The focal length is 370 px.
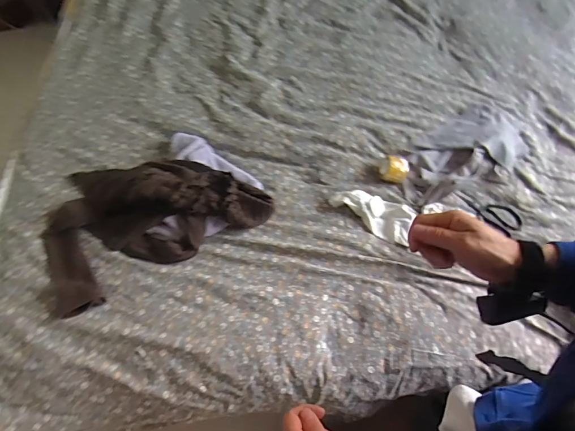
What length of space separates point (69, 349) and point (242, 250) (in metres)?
0.406

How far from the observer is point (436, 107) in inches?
41.63

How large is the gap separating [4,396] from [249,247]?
574 mm

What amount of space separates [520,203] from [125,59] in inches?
47.60

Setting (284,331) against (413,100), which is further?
(413,100)

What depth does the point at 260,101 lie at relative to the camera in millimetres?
1091

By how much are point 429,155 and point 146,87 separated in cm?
83.5

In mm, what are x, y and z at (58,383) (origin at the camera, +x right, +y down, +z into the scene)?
(-461, 337, 749)

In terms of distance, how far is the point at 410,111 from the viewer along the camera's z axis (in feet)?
3.473

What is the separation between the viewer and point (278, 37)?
123.6 cm

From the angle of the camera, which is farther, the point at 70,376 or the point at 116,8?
the point at 116,8

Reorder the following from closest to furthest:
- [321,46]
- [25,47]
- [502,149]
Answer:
[502,149], [321,46], [25,47]

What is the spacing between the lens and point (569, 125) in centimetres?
104.0

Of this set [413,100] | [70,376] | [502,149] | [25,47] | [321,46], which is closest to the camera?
[70,376]

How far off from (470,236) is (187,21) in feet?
4.067

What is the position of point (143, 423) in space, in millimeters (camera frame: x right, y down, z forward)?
(-318, 459, 824)

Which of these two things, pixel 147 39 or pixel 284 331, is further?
pixel 147 39

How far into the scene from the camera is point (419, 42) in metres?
1.203

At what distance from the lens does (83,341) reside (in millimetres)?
771

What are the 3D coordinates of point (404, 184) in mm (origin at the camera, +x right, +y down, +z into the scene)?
(304, -81, 965)

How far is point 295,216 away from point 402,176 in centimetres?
29.0

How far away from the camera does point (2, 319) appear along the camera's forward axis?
2.570ft

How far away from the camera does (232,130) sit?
103.7 cm
